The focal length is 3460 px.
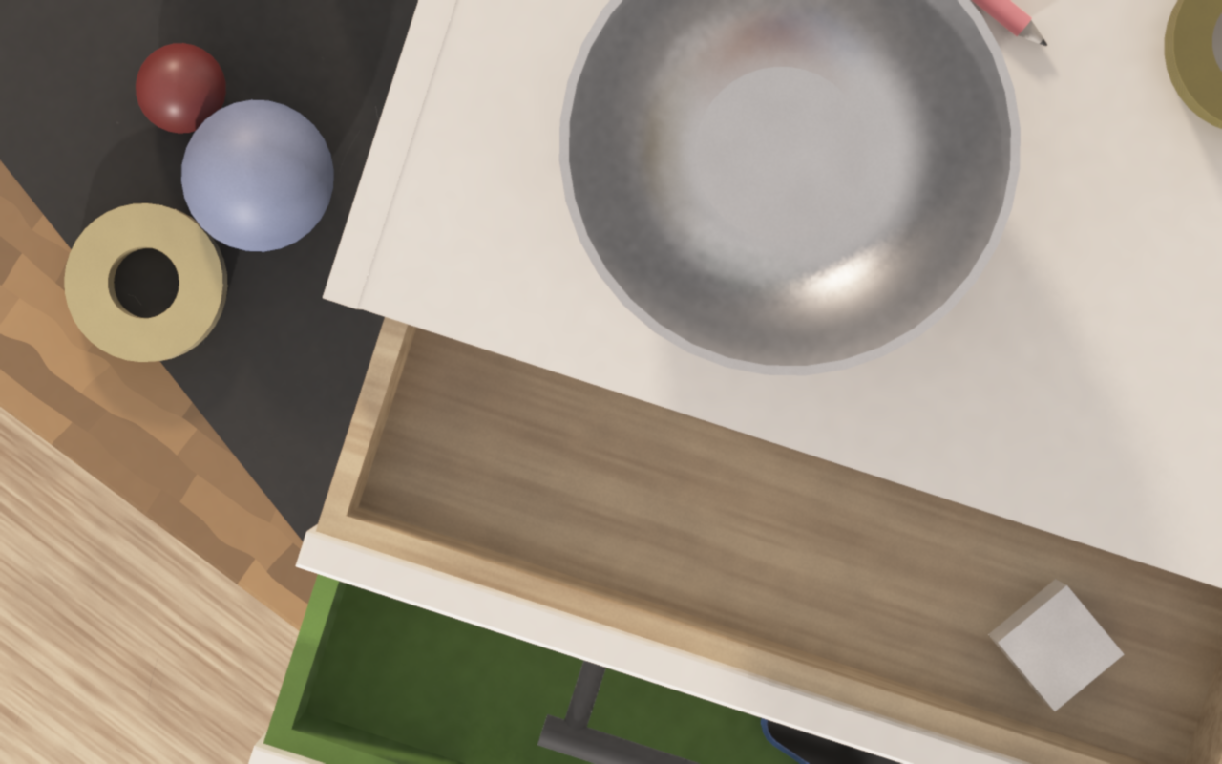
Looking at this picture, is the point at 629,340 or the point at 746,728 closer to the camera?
the point at 629,340

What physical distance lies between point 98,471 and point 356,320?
13.5 cm

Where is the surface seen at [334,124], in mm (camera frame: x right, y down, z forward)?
(-124, -116, 1557)

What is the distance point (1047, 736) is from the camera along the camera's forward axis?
1.177 metres

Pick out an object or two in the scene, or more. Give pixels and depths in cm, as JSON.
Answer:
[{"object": "ball", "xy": [257, 176], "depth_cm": 149.1}]

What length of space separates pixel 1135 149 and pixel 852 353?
127 millimetres

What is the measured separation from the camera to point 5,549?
2.224 metres

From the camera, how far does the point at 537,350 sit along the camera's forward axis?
112.0 cm

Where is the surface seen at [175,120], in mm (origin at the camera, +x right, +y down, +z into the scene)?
(-192, -115, 1524)

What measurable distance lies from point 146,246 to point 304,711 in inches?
12.92

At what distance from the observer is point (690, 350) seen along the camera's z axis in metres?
1.063

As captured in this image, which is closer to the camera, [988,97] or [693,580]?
[988,97]

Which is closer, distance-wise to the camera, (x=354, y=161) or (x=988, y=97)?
(x=988, y=97)

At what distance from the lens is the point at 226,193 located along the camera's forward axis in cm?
149.4

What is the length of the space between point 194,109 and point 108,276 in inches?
3.36

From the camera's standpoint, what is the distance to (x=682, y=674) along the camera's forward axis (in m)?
1.135

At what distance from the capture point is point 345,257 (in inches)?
44.04

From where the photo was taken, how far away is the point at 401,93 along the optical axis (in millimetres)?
1118
